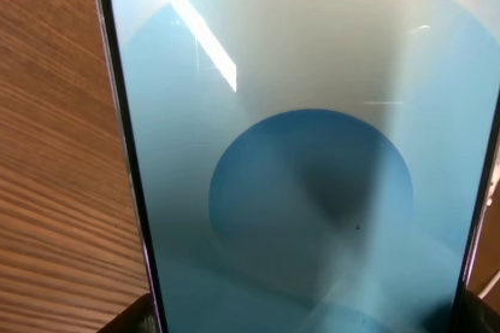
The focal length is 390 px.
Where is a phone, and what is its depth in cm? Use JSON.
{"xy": [312, 71], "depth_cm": 6.9}
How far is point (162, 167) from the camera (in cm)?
7.4
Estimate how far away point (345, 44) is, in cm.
6.7
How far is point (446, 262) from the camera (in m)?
0.084
